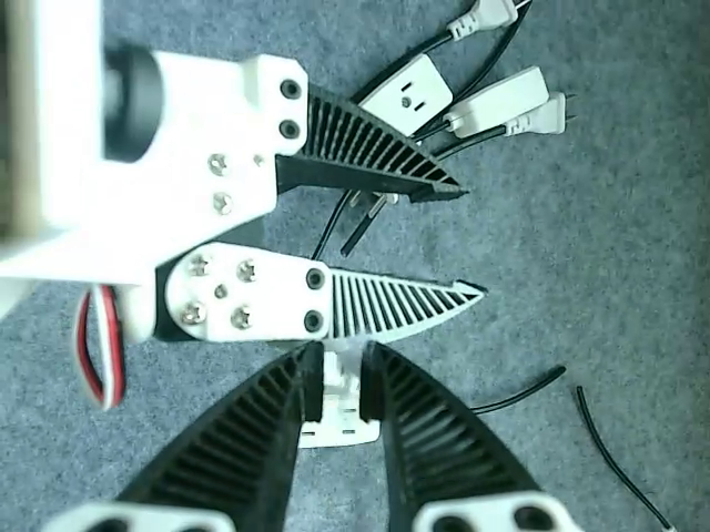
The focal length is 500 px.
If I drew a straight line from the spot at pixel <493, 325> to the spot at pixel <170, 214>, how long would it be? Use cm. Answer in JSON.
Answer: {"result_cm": 23.7}
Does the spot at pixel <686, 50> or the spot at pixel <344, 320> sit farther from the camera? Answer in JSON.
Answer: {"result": "spot at pixel <686, 50>"}
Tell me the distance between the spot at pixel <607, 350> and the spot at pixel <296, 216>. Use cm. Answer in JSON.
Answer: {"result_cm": 22.7}
